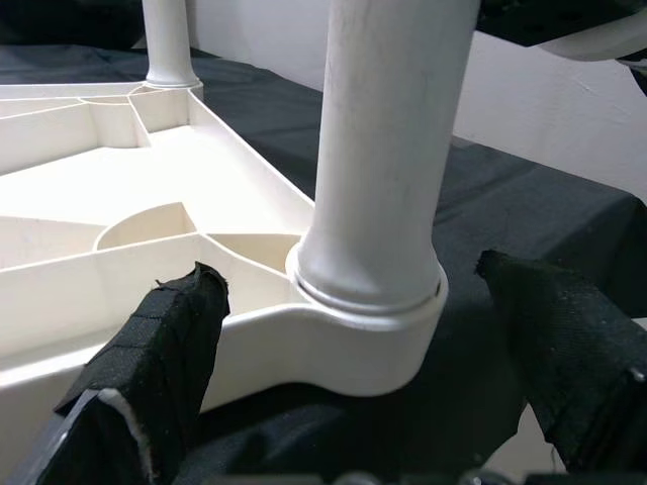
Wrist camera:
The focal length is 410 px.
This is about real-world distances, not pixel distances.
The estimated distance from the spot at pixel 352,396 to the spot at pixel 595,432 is 93mm.
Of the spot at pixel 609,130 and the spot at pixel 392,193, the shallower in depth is the spot at pixel 392,193.
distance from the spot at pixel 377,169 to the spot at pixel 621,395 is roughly 80mm
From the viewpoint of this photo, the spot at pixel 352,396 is 148mm away.
